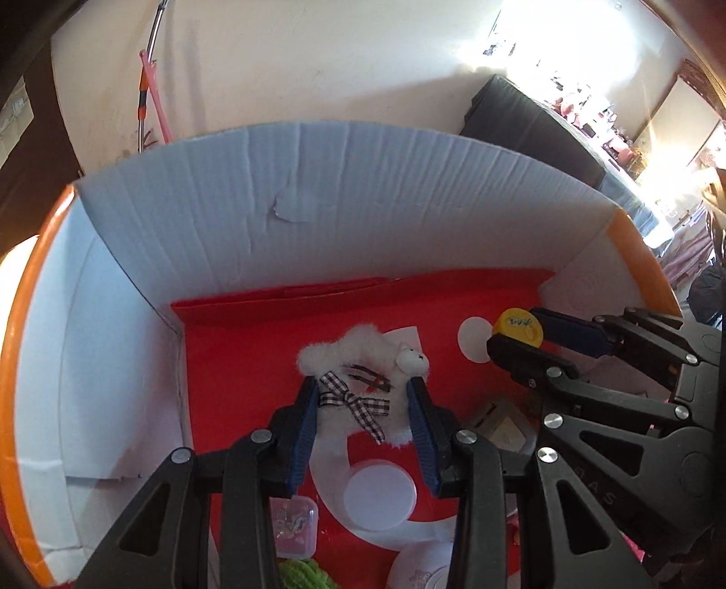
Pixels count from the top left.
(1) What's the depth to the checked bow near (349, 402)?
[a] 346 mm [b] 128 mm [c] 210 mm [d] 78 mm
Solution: b
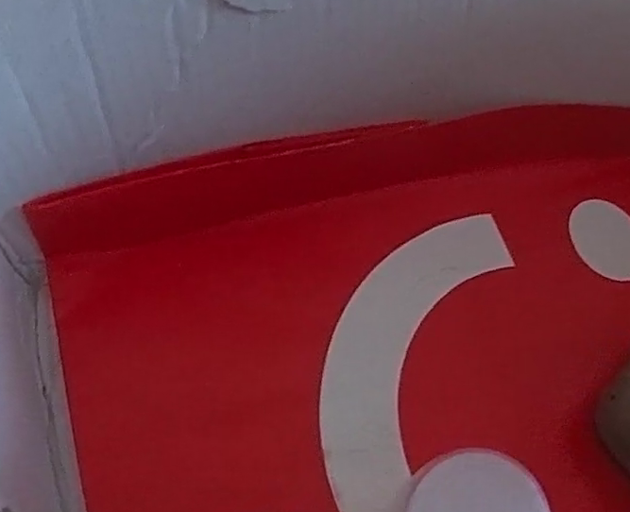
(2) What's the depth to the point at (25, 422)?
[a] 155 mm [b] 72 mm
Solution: a
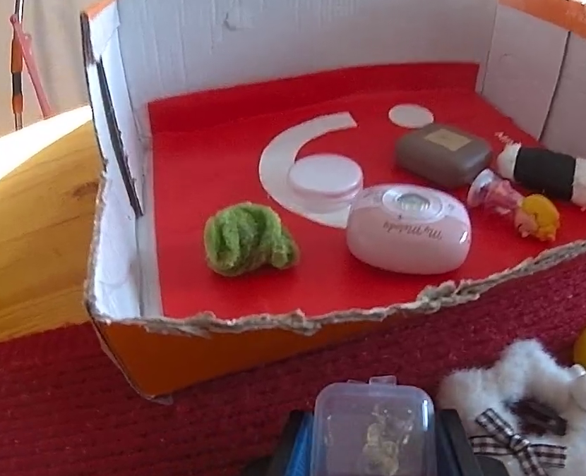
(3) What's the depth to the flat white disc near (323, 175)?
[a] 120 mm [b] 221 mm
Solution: b
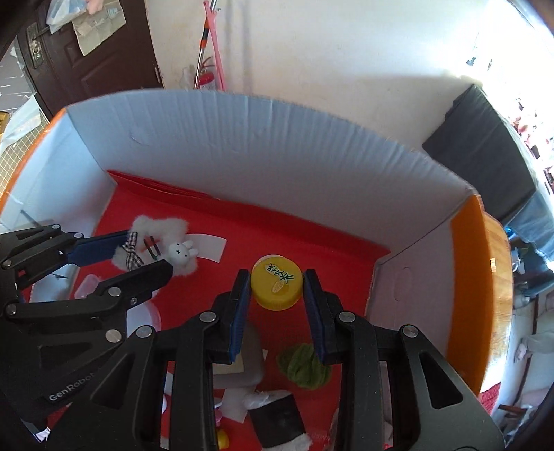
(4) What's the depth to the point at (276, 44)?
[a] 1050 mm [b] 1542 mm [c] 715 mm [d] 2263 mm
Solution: c
